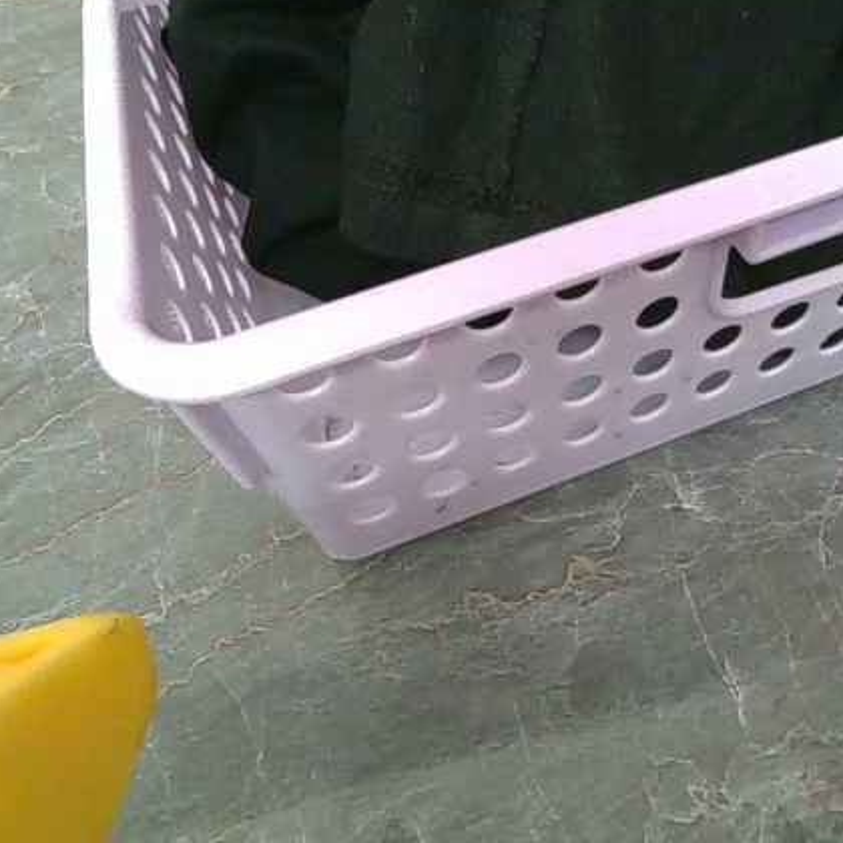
Distance between end-effector fingertips and the inside-out t-shirt at (591, 43) in cm?
=> 11.7cm
Distance between end-effector fingertips and the lilac perforated basket at (492, 384) in cm?
=> 5.1cm
